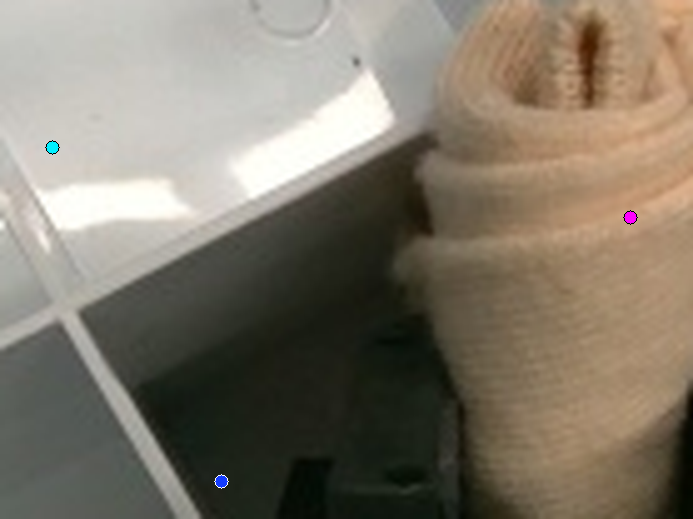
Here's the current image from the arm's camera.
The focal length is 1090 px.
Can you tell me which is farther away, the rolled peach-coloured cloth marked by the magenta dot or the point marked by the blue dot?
the point marked by the blue dot
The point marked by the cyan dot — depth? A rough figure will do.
approximately 14 centimeters
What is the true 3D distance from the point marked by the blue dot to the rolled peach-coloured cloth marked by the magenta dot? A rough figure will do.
approximately 7 centimeters
